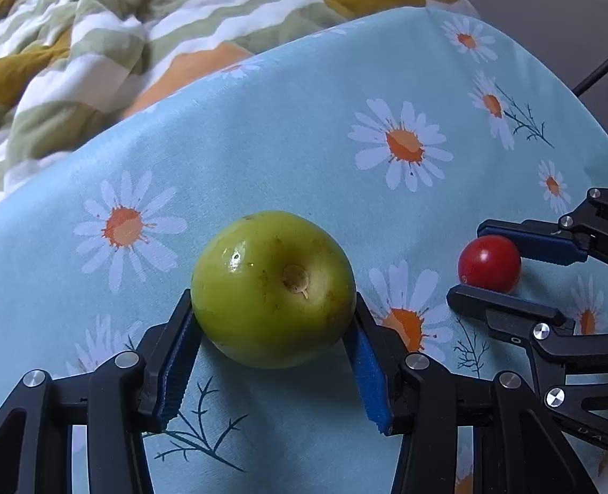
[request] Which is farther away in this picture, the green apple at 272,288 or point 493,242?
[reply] That would be point 493,242.
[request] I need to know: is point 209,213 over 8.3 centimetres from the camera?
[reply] Yes.
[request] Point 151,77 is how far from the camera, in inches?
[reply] Close to 14.3 inches.
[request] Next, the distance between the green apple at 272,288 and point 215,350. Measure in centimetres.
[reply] Looks like 5.5 centimetres.
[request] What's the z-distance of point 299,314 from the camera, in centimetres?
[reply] Its depth is about 8.7 centimetres.
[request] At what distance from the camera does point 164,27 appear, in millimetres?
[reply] Depth: 409 millimetres.
